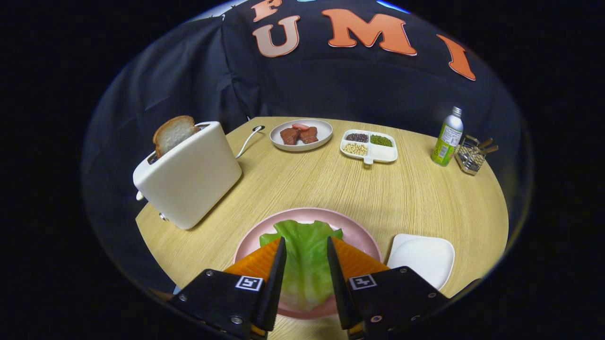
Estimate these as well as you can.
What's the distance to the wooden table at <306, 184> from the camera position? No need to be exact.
about 33 cm
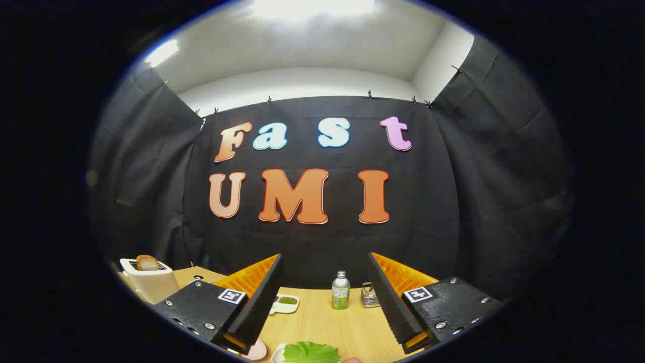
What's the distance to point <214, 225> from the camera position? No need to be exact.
about 88 cm
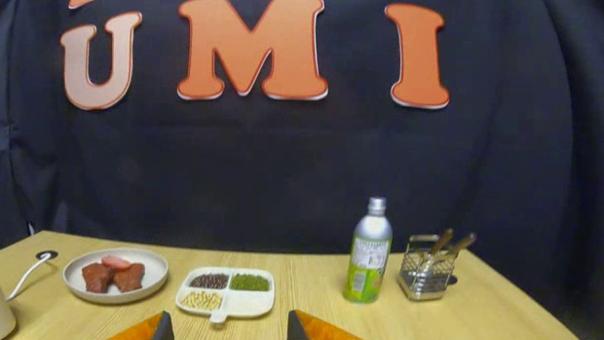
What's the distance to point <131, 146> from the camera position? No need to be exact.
about 80 cm
